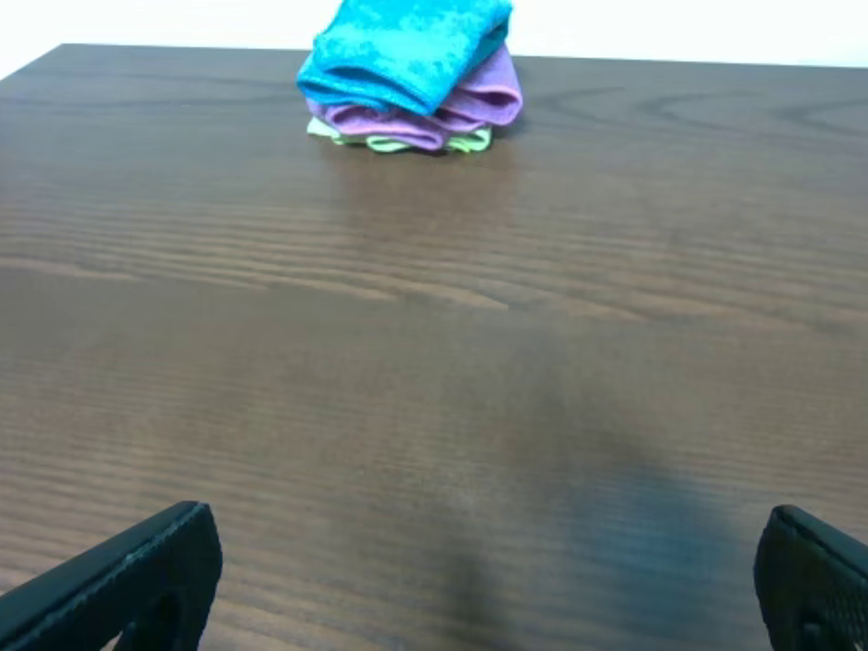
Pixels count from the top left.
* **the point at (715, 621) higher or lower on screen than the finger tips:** lower
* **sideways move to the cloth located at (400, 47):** 5.5 cm left
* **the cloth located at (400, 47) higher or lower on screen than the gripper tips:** higher
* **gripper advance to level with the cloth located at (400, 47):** 36.0 cm
